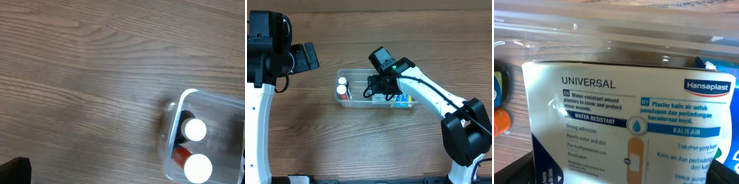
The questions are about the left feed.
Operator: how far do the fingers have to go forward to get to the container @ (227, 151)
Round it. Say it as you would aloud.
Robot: twenty-five centimetres
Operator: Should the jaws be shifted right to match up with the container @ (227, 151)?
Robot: yes
